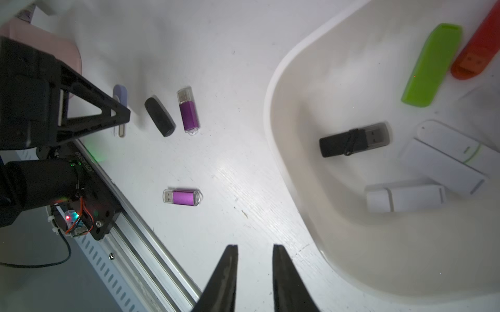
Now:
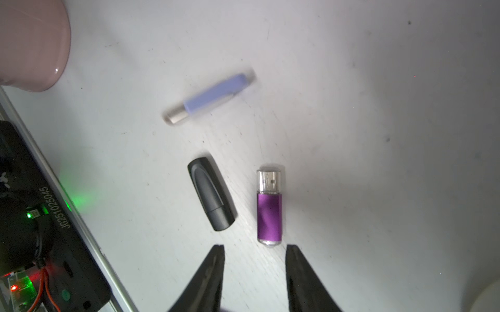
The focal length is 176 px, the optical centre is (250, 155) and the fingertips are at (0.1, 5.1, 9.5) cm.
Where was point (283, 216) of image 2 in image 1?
[195, 114]
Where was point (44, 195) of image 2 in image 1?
[78, 156]
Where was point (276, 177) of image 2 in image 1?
[186, 92]
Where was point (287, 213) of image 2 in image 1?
[197, 112]
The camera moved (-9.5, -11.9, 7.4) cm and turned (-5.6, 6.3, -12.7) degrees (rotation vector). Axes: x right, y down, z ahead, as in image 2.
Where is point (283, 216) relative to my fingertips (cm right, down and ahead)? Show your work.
Match in image 1: (195, 114)
Lens distortion: small
Corrected for the turn = (195, 114) rotated by (5.6, -6.3, 12.7) degrees = (184, 79)
Parallax in y = 79 - 216 = -137 px
Pixels from centre = 79 - 155 = -76 px
Depth = (focal length * move down - pixels from centre * move ahead) / parallax = (176 * (-11.9) - (-76) * 7.4) / (-137) = (-2094.4 - (-562.4)) / (-137) = -1532 / (-137) = 11.2 cm
Right of the camera ~ 2.1 cm
Down from the camera ~ 3.6 cm
From the fingertips = (right, down, depth) - fingertips = (2.1, 3.6, 11.2) - (0.1, 5.1, 9.5) = (2.0, -1.5, 1.7) cm
Would the fingertips close on that exact spot? no
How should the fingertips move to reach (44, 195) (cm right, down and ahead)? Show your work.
Match in image 1: (78, 156)
Lens distortion: small
Corrected for the turn = (78, 156) rotated by (5.6, -6.3, 12.7) degrees = (39, 92)
Parallax in y = 92 - 195 = -103 px
Pixels from centre = 92 - 155 = -63 px
Depth = (focal length * move down - pixels from centre * move ahead) / parallax = (176 * (-11.9) - (-63) * 7.4) / (-103) = (-2094.4 - (-466.2)) / (-103) = -1628.2 / (-103) = 15.8 cm
Right of the camera ~ -18.5 cm
Down from the camera ~ 3.4 cm
From the fingertips = (right, down, depth) - fingertips = (-18.5, 3.4, 15.8) - (0.1, 5.1, 9.5) = (-18.6, -1.7, 6.3) cm
Would the fingertips close on that exact spot? no
